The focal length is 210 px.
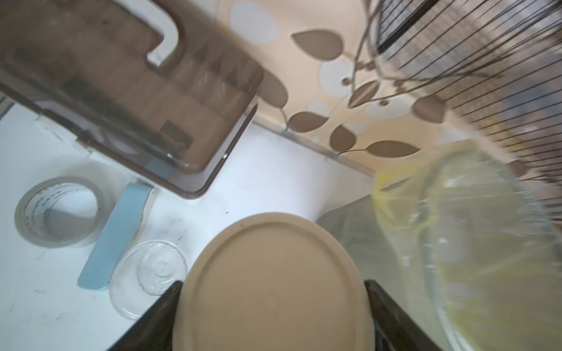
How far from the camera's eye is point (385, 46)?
31.7cm

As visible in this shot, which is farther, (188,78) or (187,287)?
(188,78)

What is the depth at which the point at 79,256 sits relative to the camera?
0.304 metres

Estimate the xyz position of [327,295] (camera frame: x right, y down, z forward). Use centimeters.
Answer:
(1.8, 4.4, 8.2)

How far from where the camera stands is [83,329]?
285mm

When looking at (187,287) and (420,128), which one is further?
(420,128)

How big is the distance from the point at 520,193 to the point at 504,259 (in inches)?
3.81

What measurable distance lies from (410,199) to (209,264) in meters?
0.204

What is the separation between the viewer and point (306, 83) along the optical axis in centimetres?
40.4

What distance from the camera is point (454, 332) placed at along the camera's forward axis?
0.170 meters

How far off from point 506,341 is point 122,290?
0.539m

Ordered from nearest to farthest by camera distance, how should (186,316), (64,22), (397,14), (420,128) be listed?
(186,316)
(64,22)
(397,14)
(420,128)

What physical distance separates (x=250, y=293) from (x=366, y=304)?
0.046 m

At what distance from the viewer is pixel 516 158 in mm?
449

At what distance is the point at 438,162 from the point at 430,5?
191 mm

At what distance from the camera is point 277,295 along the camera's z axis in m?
0.080

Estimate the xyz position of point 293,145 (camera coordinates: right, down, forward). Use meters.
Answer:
(0.031, -0.069, 0.514)

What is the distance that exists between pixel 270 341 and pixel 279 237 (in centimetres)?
3.5

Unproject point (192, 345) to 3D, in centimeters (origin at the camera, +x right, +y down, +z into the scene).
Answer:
(-3.0, 5.4, 6.9)

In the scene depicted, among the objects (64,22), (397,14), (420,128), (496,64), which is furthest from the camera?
(420,128)

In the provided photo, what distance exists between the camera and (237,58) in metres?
0.267

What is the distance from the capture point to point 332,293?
0.271 ft
